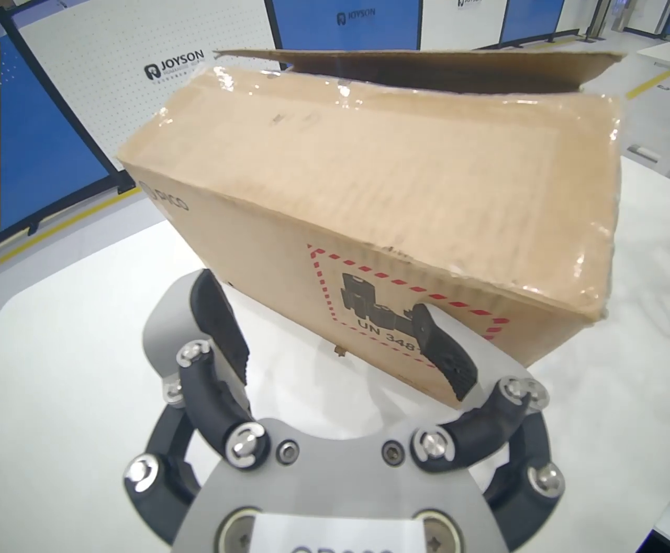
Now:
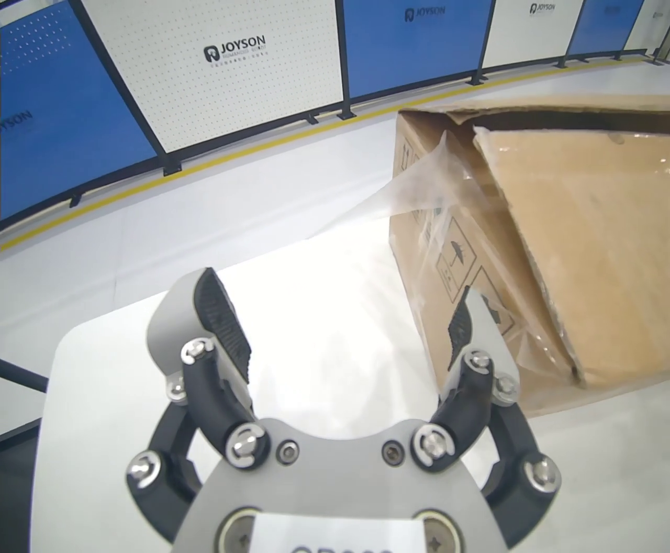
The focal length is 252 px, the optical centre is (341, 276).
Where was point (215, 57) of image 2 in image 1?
[157, 75]
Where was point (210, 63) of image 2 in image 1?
[152, 81]
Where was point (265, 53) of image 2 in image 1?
[204, 66]
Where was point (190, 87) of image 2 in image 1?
[135, 105]
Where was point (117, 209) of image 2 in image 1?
[74, 231]
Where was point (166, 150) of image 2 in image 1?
[118, 168]
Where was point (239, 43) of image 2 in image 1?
[179, 59]
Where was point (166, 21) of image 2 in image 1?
[104, 45]
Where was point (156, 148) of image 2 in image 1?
[108, 168]
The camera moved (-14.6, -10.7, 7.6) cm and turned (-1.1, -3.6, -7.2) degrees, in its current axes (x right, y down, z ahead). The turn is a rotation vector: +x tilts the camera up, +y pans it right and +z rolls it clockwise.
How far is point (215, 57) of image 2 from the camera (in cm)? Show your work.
In image 1: (157, 75)
Lens distortion: too large to triangulate
Estimated depth ≈ 153.4 cm
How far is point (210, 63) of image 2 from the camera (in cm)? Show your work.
In image 1: (152, 81)
Lens distortion: too large to triangulate
Estimated depth ≈ 154.3 cm
